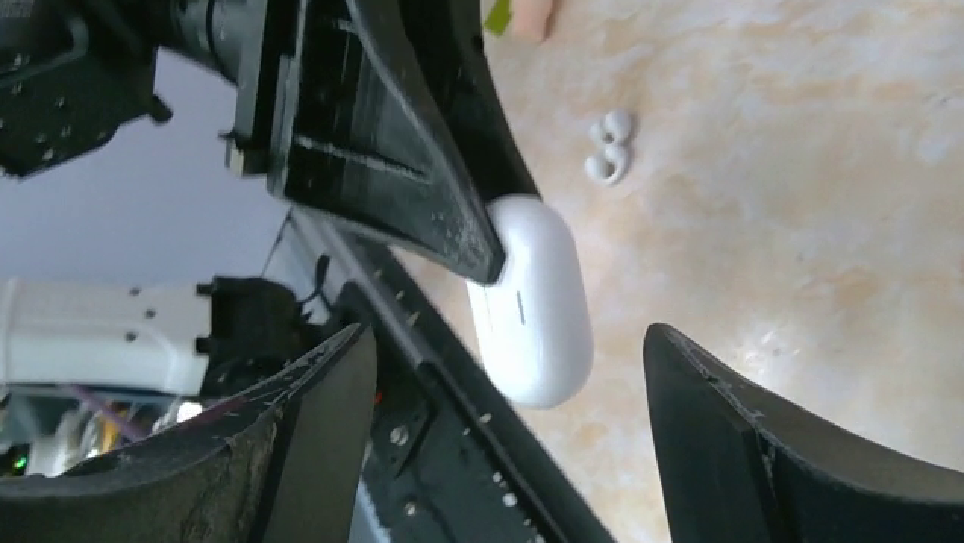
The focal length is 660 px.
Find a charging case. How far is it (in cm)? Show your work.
Pixel: (534, 331)
Endpoints: (509, 196), (548, 407)
Size in the image = √((548 - 509)² + (407 - 196)²) = 215 px
True size ≈ 6.7 cm
Depth = focal length · true size / size in the image = 660 · 6.7 / 215 = 20.6 cm
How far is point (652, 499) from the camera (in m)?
0.34
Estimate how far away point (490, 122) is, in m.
0.22
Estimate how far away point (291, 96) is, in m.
0.21
